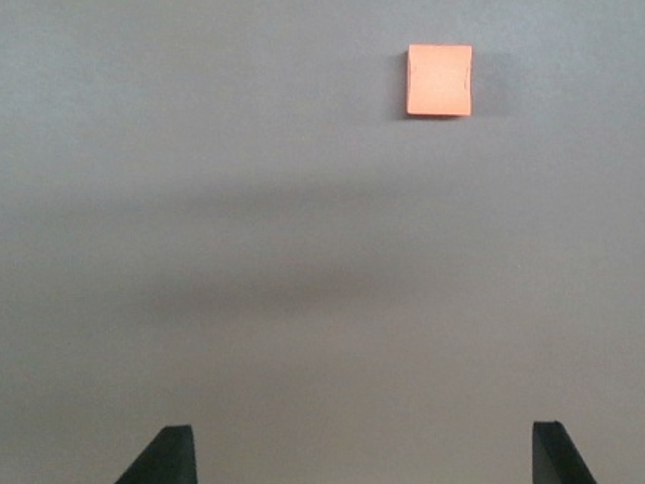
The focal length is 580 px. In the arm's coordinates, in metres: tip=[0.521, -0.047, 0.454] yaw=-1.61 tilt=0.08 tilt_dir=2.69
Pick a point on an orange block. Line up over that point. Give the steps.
Orange block: pixel (439, 67)
Where the gripper would land: (401, 198)
Offset right in the image: about 0.037 m
Offset up in the image: about 0.130 m
Image right, in the arm's axes = (cos(yaw), sin(yaw)) = (cos(-1.61), sin(-1.61)) = (-0.039, -0.999)
Image up, in the arm's axes = (-sin(yaw), cos(yaw)) = (0.999, -0.039)
Move = offset right * image right + offset up * image up = 0.037 * (-0.039, -0.999) + 0.130 * (0.999, -0.039) = (0.128, -0.042) m
Target = tip + move = (0.521, -0.047) + (0.128, -0.042) = (0.649, -0.089) m
Distance to move = sqrt(0.128^2 + (-0.042)^2) = 0.135 m
Already lined up (within 0.02 m)? 0.135 >= 0.02, so no
